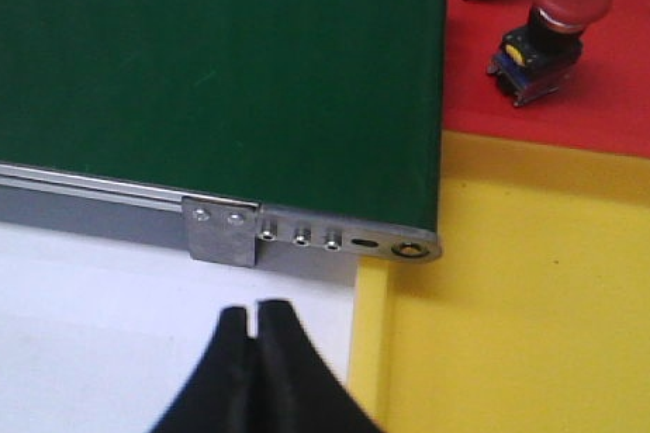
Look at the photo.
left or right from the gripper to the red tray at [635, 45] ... right
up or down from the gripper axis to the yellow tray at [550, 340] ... down
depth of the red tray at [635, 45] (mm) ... 431
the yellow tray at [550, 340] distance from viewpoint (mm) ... 341
